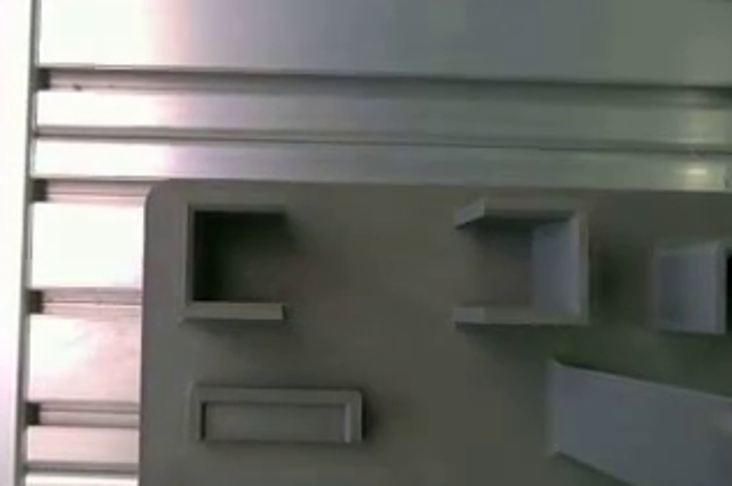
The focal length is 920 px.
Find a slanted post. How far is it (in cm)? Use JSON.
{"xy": [709, 459], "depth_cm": 19.5}
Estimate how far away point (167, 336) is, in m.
0.32
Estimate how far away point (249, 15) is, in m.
0.33
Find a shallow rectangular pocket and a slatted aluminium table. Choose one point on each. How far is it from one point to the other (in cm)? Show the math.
Shallow rectangular pocket: at (281, 417), depth ≈ 30.9 cm
Slatted aluminium table: at (432, 8), depth ≈ 33.0 cm
Offset in the image plane ≈ 15.4 cm
Depth offset = 33.0 - 30.9 = 2.1 cm
Total distance = √(offset in the image plane² + depth offset²) = √(15.4² + 2.1²) = 15.5 cm
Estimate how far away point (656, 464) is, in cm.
24.1
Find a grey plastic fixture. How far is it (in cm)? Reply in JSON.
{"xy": [473, 399], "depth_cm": 31.9}
